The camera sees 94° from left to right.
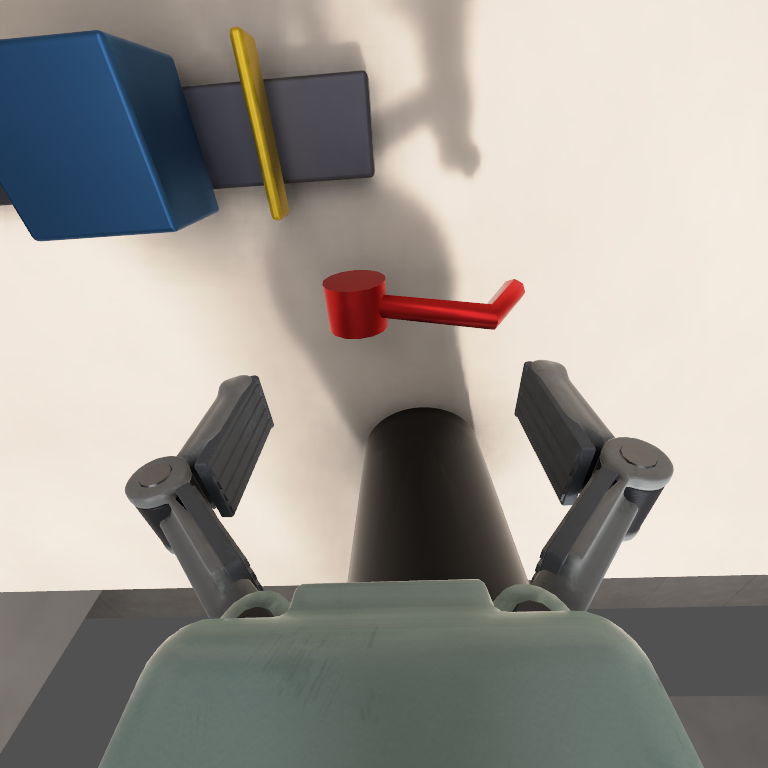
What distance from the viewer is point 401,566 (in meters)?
0.15

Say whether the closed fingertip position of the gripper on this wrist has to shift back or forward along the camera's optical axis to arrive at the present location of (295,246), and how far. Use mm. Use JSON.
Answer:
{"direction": "forward", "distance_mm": 48}

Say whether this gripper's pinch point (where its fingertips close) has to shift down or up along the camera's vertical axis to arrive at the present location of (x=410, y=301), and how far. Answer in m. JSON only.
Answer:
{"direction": "up", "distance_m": 0.036}

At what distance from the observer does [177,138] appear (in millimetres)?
132

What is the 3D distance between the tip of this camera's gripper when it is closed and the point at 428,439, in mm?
89

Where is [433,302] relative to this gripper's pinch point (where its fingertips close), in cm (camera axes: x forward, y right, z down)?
(-0.2, 1.6, -3.4)

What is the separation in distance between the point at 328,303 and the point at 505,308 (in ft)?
0.22

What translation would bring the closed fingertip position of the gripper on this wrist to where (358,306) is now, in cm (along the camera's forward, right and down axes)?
(0.0, -1.3, -3.4)

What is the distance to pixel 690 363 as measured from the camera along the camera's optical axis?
0.733 ft

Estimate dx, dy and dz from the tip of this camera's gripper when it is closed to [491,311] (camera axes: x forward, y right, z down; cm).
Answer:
(-1.0, 3.6, -2.9)

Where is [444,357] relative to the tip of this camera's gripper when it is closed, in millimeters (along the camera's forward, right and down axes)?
(86, 35, -20)

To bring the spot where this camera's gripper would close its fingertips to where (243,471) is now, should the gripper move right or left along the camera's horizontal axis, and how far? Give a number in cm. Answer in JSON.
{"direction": "left", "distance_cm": 4.9}

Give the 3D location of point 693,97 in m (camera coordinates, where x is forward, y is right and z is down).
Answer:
(0.148, 0.129, -0.120)

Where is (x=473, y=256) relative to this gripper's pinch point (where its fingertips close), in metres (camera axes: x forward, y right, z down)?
(0.050, 0.044, -0.071)

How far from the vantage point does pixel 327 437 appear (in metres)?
0.26

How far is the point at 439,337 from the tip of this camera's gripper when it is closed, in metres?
0.09

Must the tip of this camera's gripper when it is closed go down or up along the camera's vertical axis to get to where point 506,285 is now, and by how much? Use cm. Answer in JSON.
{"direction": "up", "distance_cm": 4.3}

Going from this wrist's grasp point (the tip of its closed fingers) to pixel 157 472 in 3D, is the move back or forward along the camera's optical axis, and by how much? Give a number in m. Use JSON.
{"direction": "back", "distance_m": 0.044}
